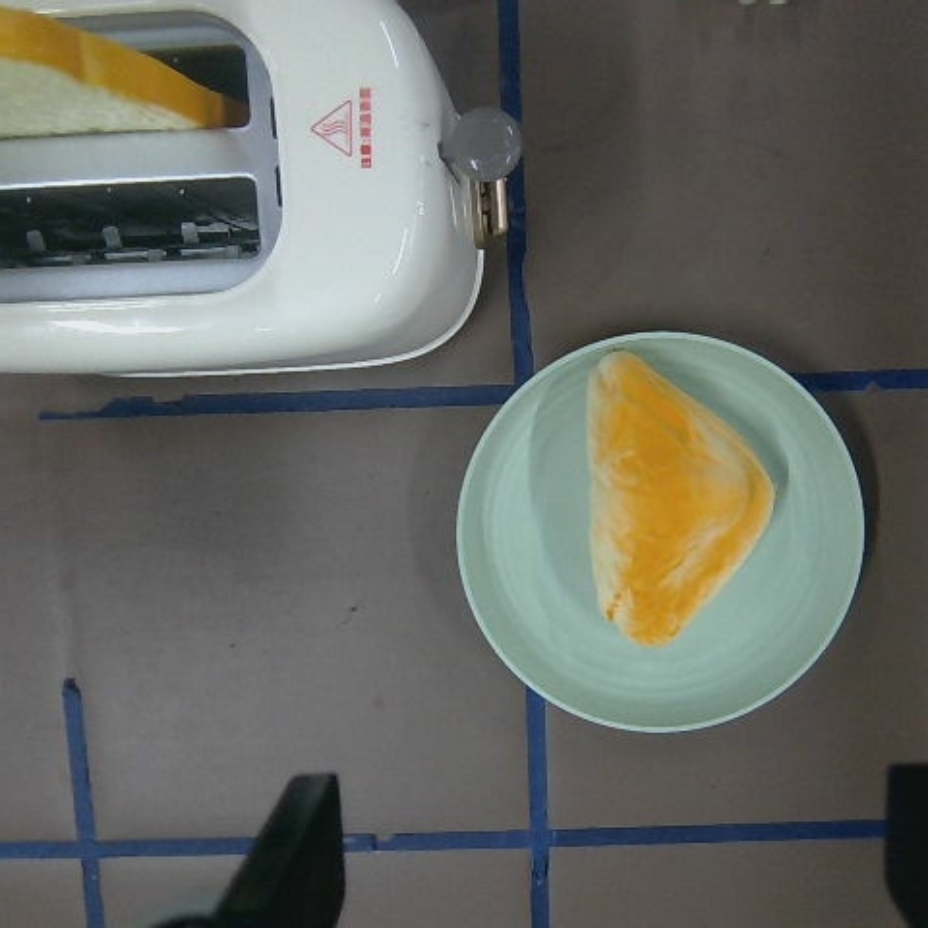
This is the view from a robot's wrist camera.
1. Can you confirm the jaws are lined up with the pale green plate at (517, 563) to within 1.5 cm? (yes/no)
No
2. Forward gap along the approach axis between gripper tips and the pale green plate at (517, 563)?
29.8 cm
